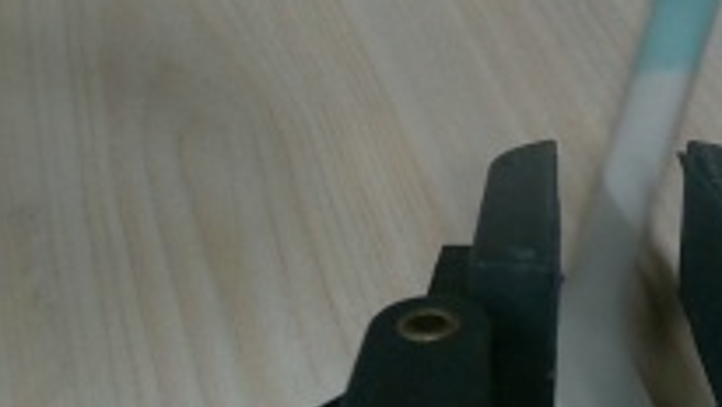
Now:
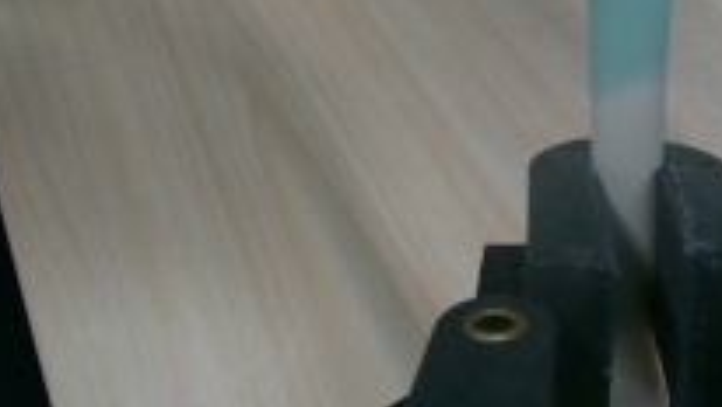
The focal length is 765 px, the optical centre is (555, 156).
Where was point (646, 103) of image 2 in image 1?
moved
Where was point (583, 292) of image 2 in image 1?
on the gripper
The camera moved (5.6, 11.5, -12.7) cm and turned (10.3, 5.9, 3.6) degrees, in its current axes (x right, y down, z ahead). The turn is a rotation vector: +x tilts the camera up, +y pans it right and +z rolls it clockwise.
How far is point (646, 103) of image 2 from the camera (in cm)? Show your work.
Same point in image 1: it moved, so can't triangulate
Depth ≈ 8.4 cm
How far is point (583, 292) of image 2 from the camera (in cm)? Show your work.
Same point in image 1: it moves with the camera, so can't triangulate
Depth ≈ 6.9 cm
